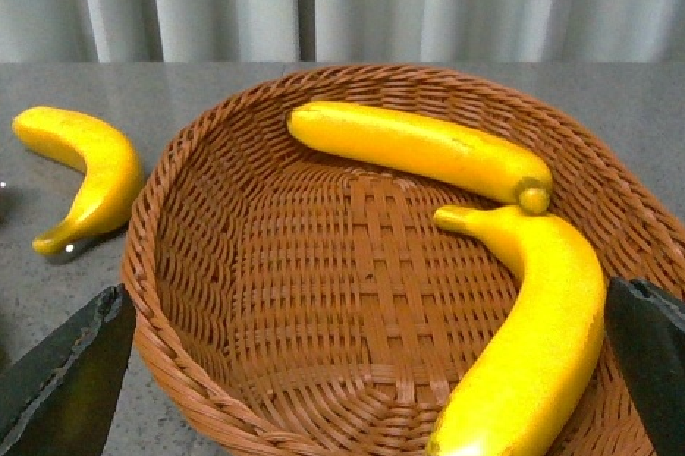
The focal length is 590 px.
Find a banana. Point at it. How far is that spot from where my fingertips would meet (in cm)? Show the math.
Where the fingertips would meet: pixel (350, 296), depth ≈ 10.0 cm
Banana: pixel (465, 157), depth ≈ 36.4 cm
Forward = object depth − fingertip depth = 36.4 − 10.0 = 26.4 cm
Right of the fingertips ≈ 9.2 cm
Down from the fingertips ≈ -2.7 cm
Straight-line distance = √(forward² + right² + down²) = √(26.4² + 9.2² + (-2.7)²) = 28.1 cm
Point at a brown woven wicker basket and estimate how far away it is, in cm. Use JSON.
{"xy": [314, 320], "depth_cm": 29.4}
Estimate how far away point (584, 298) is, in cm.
24.9
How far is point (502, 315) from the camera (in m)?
0.294
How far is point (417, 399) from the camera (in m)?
0.254
